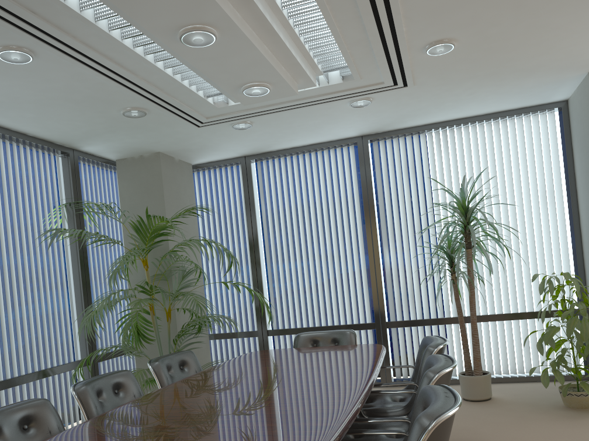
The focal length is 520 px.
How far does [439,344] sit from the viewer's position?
356 centimetres

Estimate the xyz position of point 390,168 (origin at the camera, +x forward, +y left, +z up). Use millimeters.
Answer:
(6329, -1161, 624)

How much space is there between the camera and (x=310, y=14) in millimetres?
3375

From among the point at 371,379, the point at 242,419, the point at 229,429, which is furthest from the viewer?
the point at 371,379

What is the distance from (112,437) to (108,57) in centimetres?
253

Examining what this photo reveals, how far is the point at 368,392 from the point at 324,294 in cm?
363

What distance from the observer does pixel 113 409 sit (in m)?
2.93

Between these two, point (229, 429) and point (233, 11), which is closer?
point (229, 429)

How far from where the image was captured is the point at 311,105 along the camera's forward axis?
503cm

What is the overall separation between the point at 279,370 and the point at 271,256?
3096 mm

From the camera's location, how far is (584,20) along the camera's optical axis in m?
3.84

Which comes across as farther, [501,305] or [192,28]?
[501,305]

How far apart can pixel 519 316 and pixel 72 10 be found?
5.13 metres

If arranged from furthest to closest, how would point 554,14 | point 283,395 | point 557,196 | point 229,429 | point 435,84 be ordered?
point 557,196, point 435,84, point 554,14, point 283,395, point 229,429

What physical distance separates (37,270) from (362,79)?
11.8 feet

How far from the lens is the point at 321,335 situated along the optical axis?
5060 millimetres

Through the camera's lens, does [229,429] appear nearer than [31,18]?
Yes

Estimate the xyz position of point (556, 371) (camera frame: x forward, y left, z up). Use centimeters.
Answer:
(448, -234, -134)

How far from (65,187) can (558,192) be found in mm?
5385

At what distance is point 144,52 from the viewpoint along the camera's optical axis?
3.70m

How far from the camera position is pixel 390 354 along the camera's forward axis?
240 inches

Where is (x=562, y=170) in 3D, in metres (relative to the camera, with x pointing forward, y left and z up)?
(5.83, -2.99, 0.55)

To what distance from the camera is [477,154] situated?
6.05m
